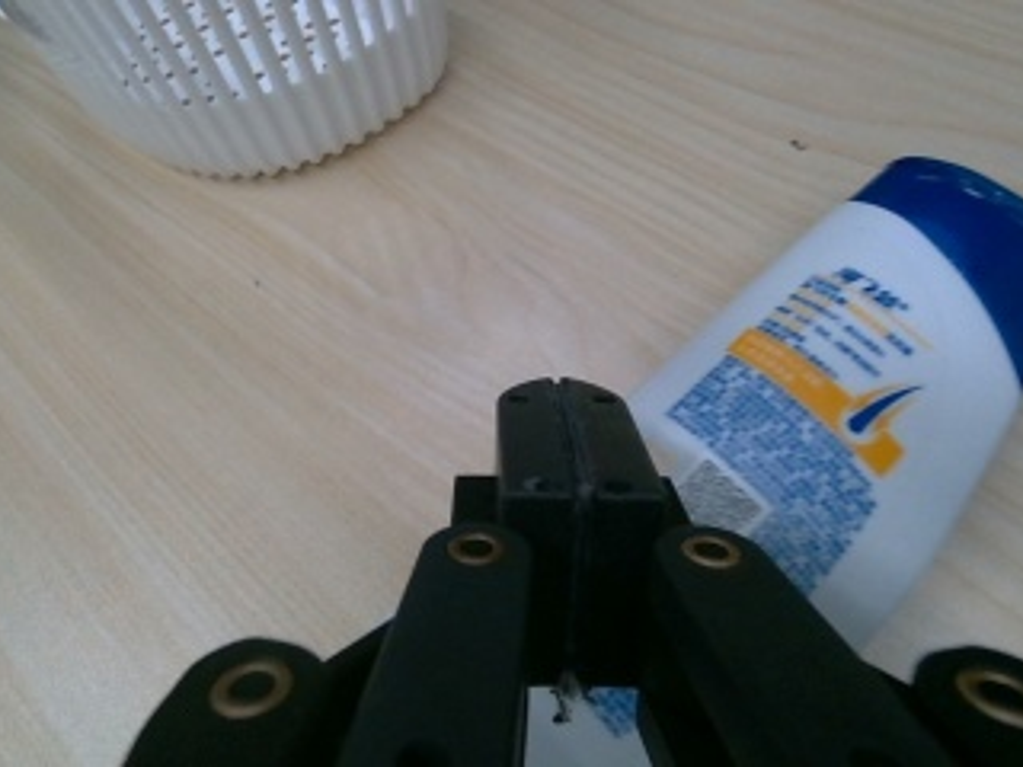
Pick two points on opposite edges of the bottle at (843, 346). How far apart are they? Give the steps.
Real size ≈ 5.3 cm
Endpoints: (757, 279), (986, 458)
Size in the image = √((986 − 757)² + (458 − 279)²) = 291 px
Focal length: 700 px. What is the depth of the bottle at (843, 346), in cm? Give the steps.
Distance from the camera = focal length × real size / size in the image = 700 × 5.3 / 291 = 12.7 cm
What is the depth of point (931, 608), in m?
0.138
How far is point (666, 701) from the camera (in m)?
0.069
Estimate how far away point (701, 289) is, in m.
0.181
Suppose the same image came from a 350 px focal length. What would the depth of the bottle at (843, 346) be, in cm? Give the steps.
Distance from the camera = focal length × real size / size in the image = 350 × 5.3 / 291 = 6.4 cm
